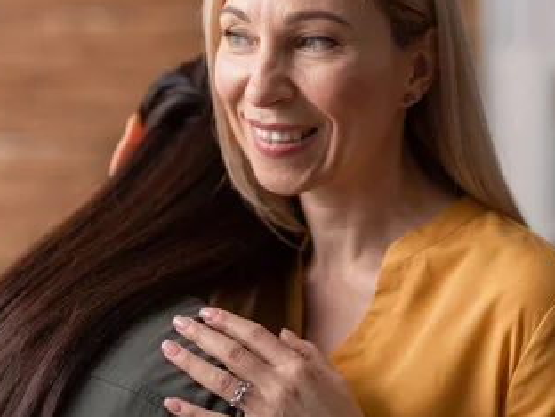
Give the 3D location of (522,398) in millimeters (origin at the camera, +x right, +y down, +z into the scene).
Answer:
(272, 210, 1427)

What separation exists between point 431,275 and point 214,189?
0.34 metres

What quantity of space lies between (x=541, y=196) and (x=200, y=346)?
2017 millimetres

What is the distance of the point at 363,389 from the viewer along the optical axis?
1530mm

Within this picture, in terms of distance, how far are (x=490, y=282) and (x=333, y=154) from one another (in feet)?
0.80

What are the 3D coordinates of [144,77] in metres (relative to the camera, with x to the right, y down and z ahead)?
(-0.37, -0.36, 3.59)

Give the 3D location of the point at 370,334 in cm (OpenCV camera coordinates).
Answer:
(11, 15, 159)

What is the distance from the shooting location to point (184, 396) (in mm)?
1343

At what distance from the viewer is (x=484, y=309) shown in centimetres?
149

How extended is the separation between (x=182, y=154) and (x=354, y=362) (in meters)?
0.40

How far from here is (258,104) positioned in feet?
5.00

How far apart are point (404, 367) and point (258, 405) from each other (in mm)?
222

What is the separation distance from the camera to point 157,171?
173cm

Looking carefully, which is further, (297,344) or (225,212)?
(225,212)

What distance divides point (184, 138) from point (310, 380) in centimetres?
50

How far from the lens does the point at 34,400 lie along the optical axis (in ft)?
4.46

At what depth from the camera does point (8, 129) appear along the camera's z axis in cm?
360

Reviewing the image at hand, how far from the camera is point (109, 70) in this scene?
3.58m

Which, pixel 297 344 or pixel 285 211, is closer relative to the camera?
pixel 297 344

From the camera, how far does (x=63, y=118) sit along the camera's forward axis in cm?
359

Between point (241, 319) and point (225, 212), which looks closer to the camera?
point (241, 319)
